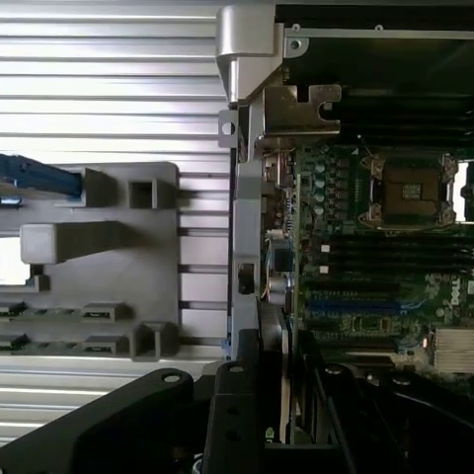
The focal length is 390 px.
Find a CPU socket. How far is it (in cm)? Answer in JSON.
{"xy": [410, 185], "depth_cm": 38.1}
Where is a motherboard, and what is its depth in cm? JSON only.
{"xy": [421, 242], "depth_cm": 38.4}
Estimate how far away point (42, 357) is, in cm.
42.8
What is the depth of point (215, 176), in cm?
41.2
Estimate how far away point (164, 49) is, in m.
0.403
